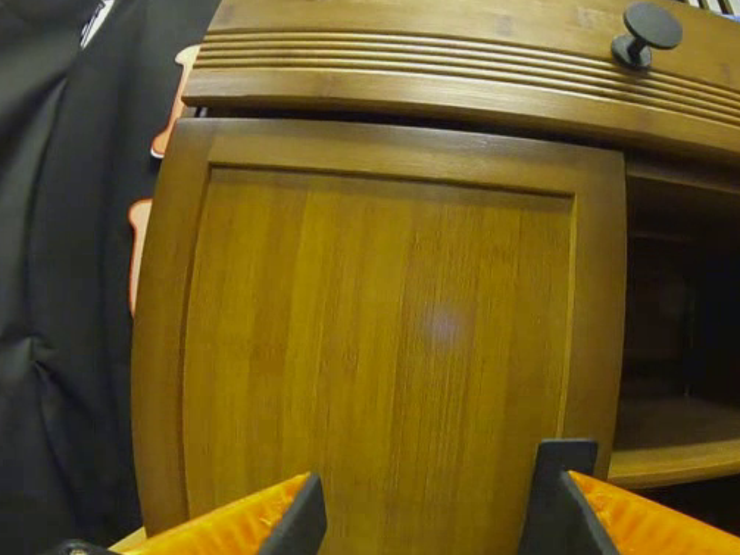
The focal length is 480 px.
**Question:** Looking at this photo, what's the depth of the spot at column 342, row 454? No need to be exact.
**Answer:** roughly 24 cm

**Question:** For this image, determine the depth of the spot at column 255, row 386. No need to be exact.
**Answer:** roughly 25 cm

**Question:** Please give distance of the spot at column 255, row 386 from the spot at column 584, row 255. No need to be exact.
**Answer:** roughly 20 cm

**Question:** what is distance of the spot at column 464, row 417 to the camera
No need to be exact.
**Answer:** roughly 24 cm

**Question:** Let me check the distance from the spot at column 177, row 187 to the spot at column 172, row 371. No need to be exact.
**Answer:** roughly 12 cm

